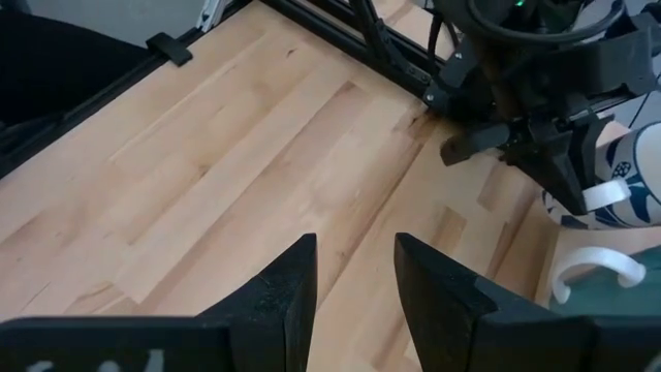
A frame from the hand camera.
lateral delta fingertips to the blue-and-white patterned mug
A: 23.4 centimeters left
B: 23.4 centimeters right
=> B
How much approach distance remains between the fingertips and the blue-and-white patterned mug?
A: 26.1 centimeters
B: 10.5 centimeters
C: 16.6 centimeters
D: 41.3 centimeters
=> C
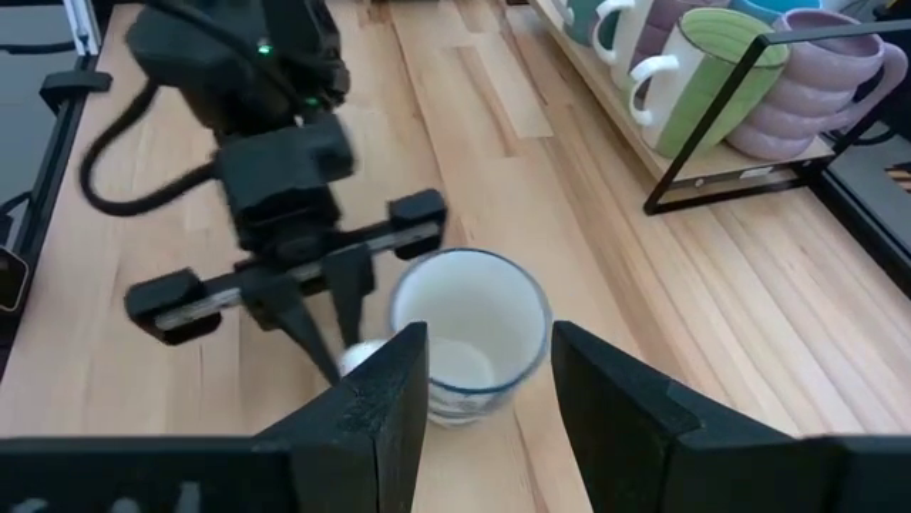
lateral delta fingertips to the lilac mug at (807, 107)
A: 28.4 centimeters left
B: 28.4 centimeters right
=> B
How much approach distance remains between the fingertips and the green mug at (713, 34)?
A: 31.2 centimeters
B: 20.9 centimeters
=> A
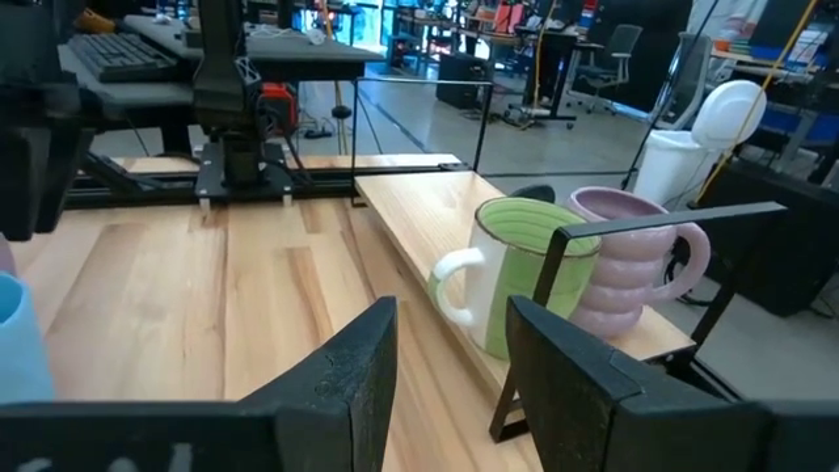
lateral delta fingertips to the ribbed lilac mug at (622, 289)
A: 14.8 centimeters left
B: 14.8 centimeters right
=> B
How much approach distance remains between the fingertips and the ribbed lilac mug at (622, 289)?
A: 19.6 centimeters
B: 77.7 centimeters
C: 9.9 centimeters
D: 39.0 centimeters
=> A
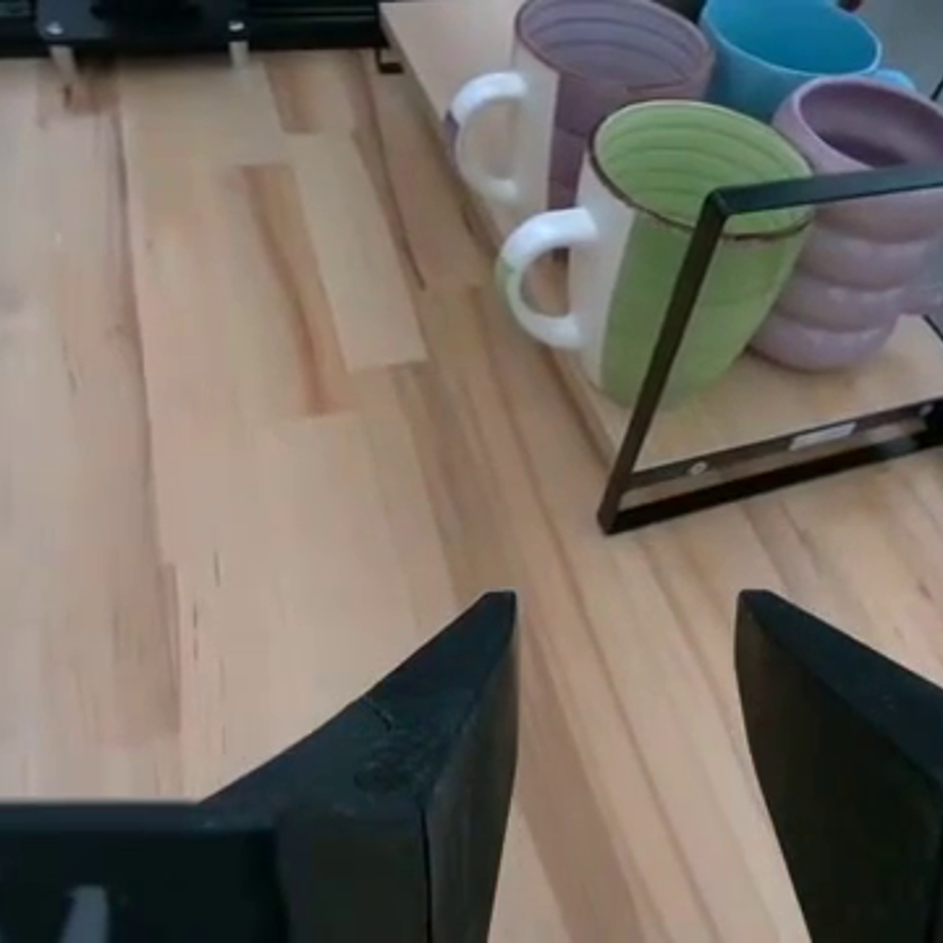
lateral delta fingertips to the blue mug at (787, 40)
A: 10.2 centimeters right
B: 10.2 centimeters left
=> A
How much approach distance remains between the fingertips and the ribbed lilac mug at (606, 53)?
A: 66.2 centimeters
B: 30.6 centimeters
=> B
